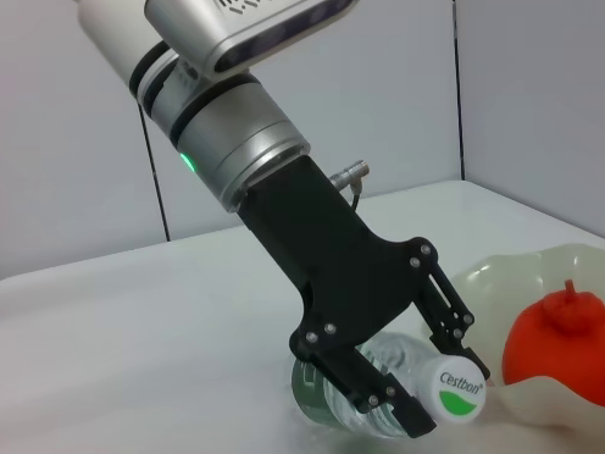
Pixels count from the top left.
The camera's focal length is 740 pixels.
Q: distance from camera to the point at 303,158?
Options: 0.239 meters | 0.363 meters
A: 0.363 meters
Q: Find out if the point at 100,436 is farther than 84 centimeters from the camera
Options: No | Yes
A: No
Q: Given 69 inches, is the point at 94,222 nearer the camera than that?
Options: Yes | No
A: Yes
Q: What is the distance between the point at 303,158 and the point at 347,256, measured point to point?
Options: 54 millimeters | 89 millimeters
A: 54 millimeters
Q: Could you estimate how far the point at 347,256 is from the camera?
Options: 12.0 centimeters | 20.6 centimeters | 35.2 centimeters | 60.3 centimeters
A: 35.2 centimeters
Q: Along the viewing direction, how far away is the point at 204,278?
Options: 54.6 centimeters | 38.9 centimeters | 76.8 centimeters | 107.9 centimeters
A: 76.8 centimeters
